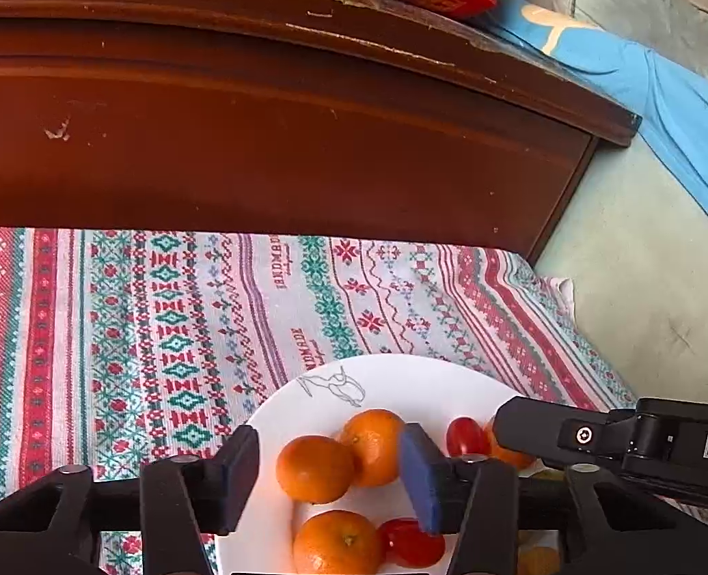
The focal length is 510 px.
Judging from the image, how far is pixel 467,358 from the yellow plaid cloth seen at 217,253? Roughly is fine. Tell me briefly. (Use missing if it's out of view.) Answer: missing
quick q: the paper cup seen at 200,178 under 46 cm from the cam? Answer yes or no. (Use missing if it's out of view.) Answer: missing
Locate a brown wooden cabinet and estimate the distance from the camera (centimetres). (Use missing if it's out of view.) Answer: 262,130, 28 cm
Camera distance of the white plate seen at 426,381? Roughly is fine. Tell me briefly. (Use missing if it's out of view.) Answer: Along the camera's viewing axis, the white plate seen at 426,381 is 26 cm out.
